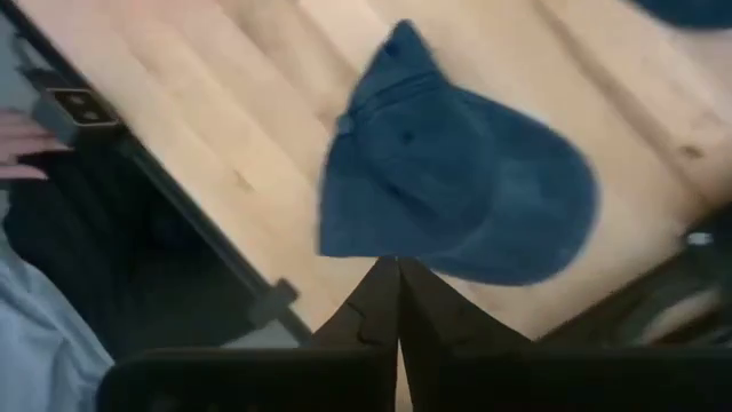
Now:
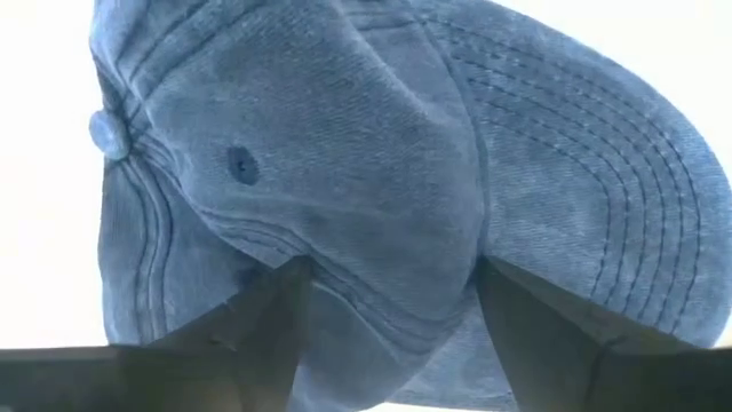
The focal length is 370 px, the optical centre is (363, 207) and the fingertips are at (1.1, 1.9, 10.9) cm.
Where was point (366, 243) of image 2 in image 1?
[445, 174]
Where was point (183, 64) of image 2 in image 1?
[399, 101]
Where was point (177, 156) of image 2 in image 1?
[380, 131]
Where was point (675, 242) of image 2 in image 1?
[576, 197]
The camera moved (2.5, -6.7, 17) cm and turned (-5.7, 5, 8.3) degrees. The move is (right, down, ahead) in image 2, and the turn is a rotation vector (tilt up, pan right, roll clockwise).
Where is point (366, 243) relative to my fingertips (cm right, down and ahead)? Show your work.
Match in image 1: (445, 174)
Lens distortion: small
Without the rotation = (445, 174) rotated by (5.7, -5, -8.3) degrees = (405, 128)
Disparity in y = 128 - 243 = -115 px
Pixels from centre = 128 - 207 = -79 px
Depth = (focal length × move down - pixels from centre × move ahead) / disparity = (370 × (-6.7) - (-79) × 17) / (-115) = (-2479 - (-1343)) / (-115) = -1136 / (-115) = 9.9 cm
Right of the camera = (x - centre x) × depth / focal length = (366 - 363) × 9.9 / 370 = 0.1 cm
Down from the camera = (y - centre y) × depth / focal length = (243 - 207) × 9.9 / 370 = 1.0 cm
Offset = (right, down, depth) - fingertips = (0.1, 1.0, 9.9) - (1.1, 1.9, 10.9) = (-1.0, -0.9, -1.0) cm
Would the fingertips close on that exact spot? maybe
